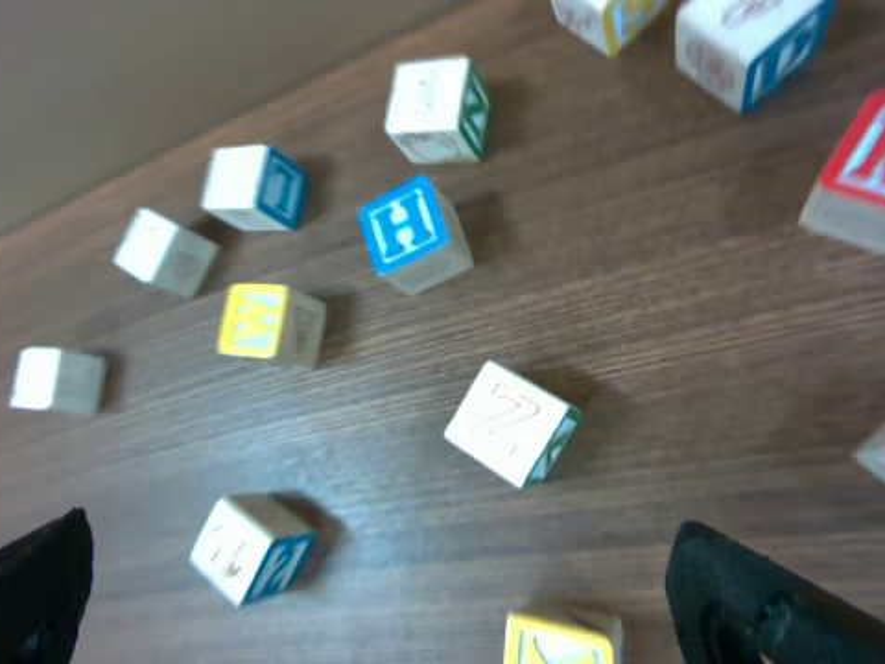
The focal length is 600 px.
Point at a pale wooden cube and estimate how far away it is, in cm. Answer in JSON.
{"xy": [59, 375], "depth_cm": 29.8}
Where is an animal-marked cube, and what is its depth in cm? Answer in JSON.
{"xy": [257, 541], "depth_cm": 22.0}
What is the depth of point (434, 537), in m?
0.222
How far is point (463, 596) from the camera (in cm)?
21.3
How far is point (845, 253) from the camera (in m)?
0.184
